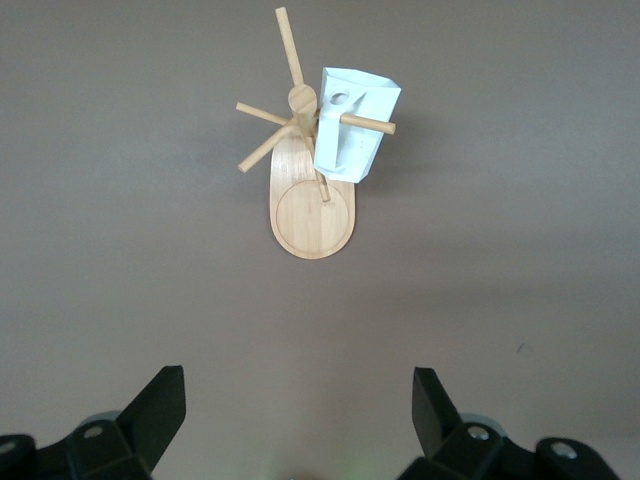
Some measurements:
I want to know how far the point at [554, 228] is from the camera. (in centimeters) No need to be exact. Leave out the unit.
65
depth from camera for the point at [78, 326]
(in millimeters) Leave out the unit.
670
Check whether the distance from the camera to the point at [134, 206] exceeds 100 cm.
no
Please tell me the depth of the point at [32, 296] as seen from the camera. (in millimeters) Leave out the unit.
663
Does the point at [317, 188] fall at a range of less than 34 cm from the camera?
no
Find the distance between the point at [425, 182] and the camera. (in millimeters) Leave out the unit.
637
